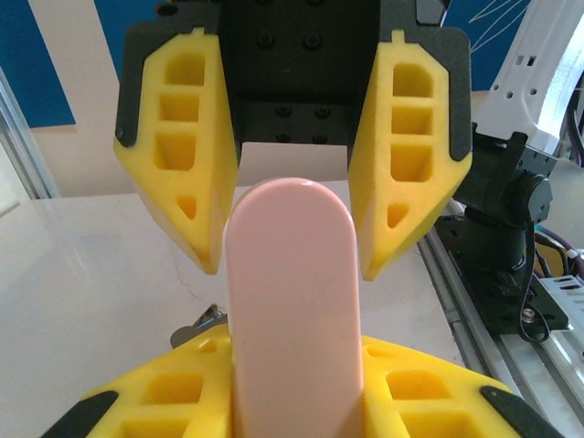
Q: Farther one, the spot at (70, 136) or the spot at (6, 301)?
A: The spot at (70, 136).
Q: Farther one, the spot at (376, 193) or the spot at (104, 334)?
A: The spot at (104, 334).
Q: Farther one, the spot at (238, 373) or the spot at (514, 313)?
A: The spot at (514, 313).
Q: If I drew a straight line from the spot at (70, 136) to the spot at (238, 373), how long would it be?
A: 79.3 cm.
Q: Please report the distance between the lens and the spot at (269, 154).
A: 68.3 cm.
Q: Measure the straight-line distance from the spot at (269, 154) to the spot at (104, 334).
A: 42.3 cm.
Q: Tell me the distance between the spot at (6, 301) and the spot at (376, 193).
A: 51.7 cm.
